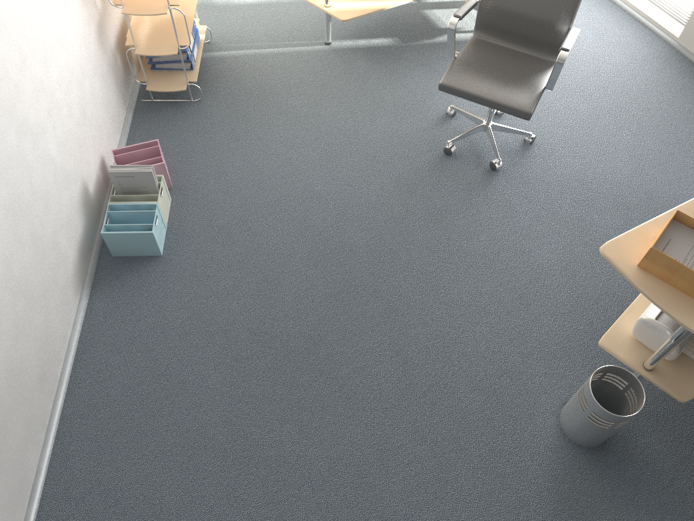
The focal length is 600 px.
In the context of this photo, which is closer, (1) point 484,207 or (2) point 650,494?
(2) point 650,494

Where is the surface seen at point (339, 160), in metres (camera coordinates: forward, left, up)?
(3.43, 0.04, 0.57)

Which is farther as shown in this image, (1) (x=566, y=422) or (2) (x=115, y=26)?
(2) (x=115, y=26)

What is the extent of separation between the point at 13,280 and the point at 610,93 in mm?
3504

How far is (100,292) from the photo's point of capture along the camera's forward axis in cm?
290

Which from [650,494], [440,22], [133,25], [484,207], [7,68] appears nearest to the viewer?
[7,68]

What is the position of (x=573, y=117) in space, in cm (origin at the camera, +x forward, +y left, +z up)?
(368, -138, 88)

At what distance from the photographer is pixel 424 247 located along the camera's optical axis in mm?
3099

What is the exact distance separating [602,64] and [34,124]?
3.41 metres

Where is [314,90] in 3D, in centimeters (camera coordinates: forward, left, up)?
(376, 21, 106)

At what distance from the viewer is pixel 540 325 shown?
9.36 ft

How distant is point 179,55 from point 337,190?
1284 mm

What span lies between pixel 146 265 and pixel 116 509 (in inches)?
45.3

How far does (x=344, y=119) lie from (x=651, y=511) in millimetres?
2537

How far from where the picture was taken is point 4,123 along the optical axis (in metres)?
2.20

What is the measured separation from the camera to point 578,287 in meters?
2.98

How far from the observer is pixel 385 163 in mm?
3426

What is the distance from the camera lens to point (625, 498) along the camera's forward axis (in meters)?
2.42

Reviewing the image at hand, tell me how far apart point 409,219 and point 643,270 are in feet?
4.26

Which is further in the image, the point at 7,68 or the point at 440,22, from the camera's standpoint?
the point at 440,22

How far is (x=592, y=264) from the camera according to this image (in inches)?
121

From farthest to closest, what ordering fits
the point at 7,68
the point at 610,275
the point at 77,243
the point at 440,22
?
the point at 440,22, the point at 610,275, the point at 77,243, the point at 7,68

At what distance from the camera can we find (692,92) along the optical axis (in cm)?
384
